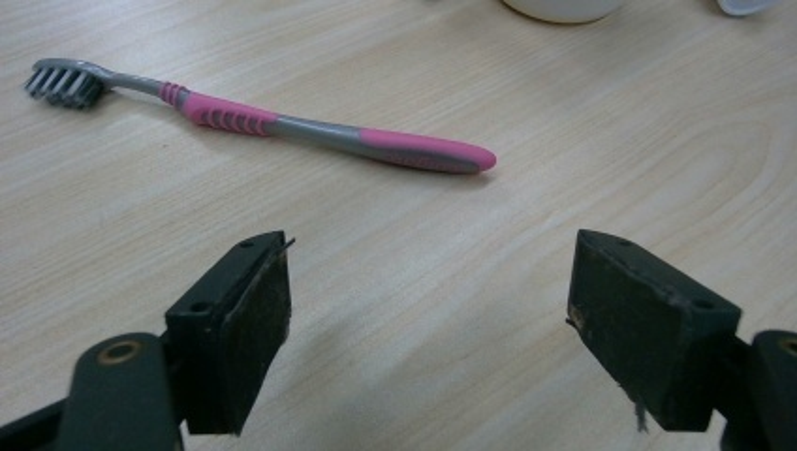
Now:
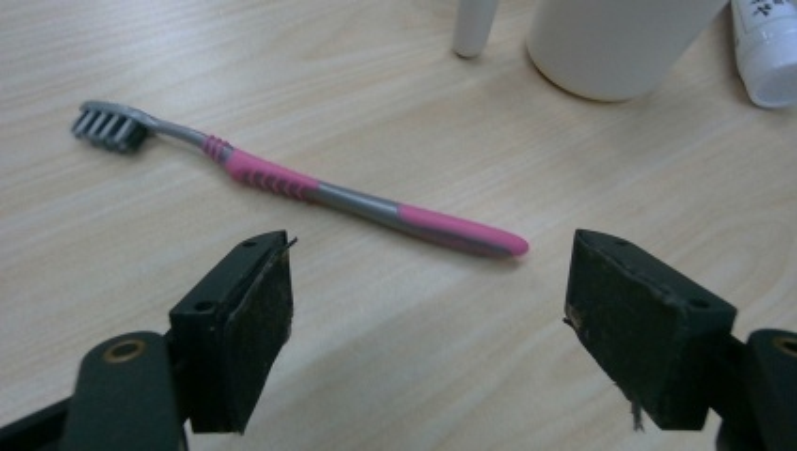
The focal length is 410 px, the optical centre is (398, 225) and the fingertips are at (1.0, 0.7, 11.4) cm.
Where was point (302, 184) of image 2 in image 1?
[261, 118]
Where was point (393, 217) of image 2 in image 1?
[356, 142]
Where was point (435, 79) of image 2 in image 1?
[396, 18]
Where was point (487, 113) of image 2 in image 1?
[450, 44]
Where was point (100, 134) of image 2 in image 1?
[54, 88]
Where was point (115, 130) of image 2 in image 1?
[69, 84]
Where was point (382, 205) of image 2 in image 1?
[344, 132]
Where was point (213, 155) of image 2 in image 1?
[170, 100]
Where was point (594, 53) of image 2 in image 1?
out of view
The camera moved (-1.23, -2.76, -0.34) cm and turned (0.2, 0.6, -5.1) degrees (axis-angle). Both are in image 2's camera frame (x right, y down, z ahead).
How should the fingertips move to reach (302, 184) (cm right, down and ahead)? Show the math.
In image 1: (261, 118)
Lens distortion: small
With the camera's turn undone = (261, 118) rotated by (-0.2, -0.6, 5.1) degrees = (266, 107)
Disparity in y = 107 - 184 = -77 px
Pixels from centre = 107 - 225 = -118 px
Depth = (focal length * move down - pixels from centre * move ahead) / disparity = (410 * (-2.76) - (-118) * (-0.34)) / (-77) = (-1131.6 - 40.12) / (-77) = -1171.72 / (-77) = 15.2 cm
Right of the camera = (x - centre x) * depth / focal length = (302 - 398) * 15.2 / 410 = -3.6 cm
Down from the camera = (y - centre y) * depth / focal length = (184 - 225) * 15.2 / 410 = -1.5 cm
Offset = (right, down, depth) - fingertips = (-3.6, -1.5, 15.2) - (1.0, 0.7, 11.4) = (-4.6, -2.2, 3.8) cm
Between the fingers? no
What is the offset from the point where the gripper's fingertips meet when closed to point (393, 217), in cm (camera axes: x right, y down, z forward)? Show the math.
In image 1: (356, 142)
Lens distortion: small
With the camera's turn undone = (356, 142) rotated by (-0.2, -0.6, 5.1) degrees = (359, 140)
Disparity in y = 140 - 217 = -77 px
Pixels from centre = 140 - 225 = -85 px
Depth = (focal length * move down - pixels from centre * move ahead) / disparity = (410 * (-2.76) - (-85) * (-0.34)) / (-77) = (-1131.6 - 28.9) / (-77) = -1160.5 / (-77) = 15.1 cm
Right of the camera = (x - centre x) * depth / focal length = (393 - 398) * 15.1 / 410 = -0.2 cm
Down from the camera = (y - centre y) * depth / focal length = (217 - 225) * 15.1 / 410 = -0.3 cm
Offset = (right, down, depth) - fingertips = (-0.2, -0.3, 15.1) - (1.0, 0.7, 11.4) = (-1.2, -1.0, 3.7) cm
Between the fingers? no
